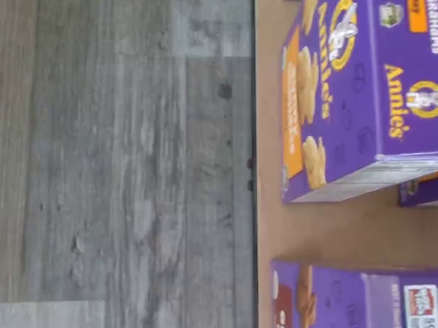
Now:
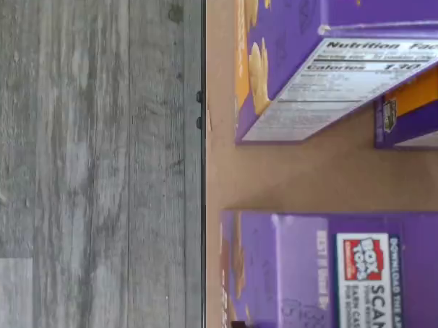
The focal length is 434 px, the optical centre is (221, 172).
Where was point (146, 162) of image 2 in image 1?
[201, 217]
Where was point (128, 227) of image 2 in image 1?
[185, 274]
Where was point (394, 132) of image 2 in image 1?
[417, 195]
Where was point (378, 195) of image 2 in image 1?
[404, 248]
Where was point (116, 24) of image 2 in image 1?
[176, 101]
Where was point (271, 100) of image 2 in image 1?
[327, 182]
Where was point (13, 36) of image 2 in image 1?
[92, 112]
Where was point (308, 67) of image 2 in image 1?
[363, 170]
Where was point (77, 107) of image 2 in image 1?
[144, 170]
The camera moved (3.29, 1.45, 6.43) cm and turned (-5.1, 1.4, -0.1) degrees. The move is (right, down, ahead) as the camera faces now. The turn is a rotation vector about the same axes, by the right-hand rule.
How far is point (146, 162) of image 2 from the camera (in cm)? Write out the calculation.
In image 1: (201, 217)
Lens distortion: small
Corrected for the turn = (201, 217) rotated by (5.1, -1.4, 0.1) degrees = (190, 178)
Parallax in x = 190 − 146 = 44 px
Pixels from centre = 190 − 221 = -31 px
Depth = (focal length × move right − pixels from centre × move ahead) ÷ parallax = (434 × 3.29 − (-31) × 6.43) ÷ 44 = (1427.86 − (-199.33)) ÷ 44 = 1627.19 ÷ 44 = 37.0 cm
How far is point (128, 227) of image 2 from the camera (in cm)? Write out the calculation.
In image 1: (185, 274)
Lens distortion: small
Corrected for the turn = (185, 274) rotated by (5.1, -1.4, 0.1) degrees = (175, 234)
Parallax in x = 175 − 128 = 47 px
Pixels from centre = 175 − 221 = -46 px
Depth = (focal length × move right − pixels from centre × move ahead) ÷ parallax = (434 × 3.29 − (-46) × 6.43) ÷ 47 = (1427.86 − (-295.78)) ÷ 47 = 1723.64 ÷ 47 = 36.7 cm
